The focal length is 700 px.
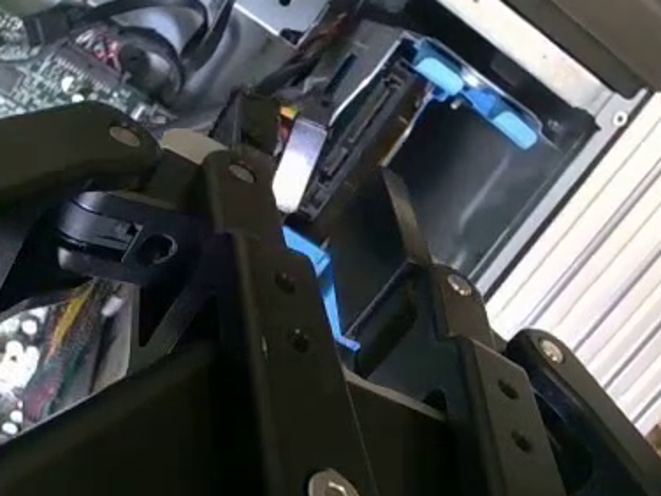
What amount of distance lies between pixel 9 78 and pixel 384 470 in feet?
0.986

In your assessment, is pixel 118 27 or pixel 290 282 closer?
pixel 290 282

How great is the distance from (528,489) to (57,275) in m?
0.067

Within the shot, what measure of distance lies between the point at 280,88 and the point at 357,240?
0.461 feet

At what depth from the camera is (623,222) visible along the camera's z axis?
1.427ft

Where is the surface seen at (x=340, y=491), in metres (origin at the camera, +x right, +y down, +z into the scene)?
(0.001, 0.023, 0.067)

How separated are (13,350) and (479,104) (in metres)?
0.273

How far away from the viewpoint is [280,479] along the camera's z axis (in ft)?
0.212

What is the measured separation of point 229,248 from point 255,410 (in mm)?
27

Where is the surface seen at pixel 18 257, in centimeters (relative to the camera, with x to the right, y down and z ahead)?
(-4.3, 0.1, 9.3)

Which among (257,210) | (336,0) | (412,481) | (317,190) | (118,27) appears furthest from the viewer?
(118,27)

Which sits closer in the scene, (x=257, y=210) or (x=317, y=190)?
(x=257, y=210)

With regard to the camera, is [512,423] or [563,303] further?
[563,303]

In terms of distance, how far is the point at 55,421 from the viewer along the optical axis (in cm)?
6.7

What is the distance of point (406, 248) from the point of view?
0.419ft

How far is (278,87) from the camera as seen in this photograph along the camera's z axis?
0.268 m

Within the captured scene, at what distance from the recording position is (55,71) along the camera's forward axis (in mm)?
317

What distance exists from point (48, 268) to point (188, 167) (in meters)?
0.029

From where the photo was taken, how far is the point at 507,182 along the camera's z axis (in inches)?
10.20

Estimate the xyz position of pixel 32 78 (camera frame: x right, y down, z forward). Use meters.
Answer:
(-0.142, -0.080, 0.317)

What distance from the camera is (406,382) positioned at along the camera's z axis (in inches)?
4.37

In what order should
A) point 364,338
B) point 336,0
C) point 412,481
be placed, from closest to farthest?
point 412,481 → point 364,338 → point 336,0

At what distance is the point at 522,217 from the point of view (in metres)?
0.234
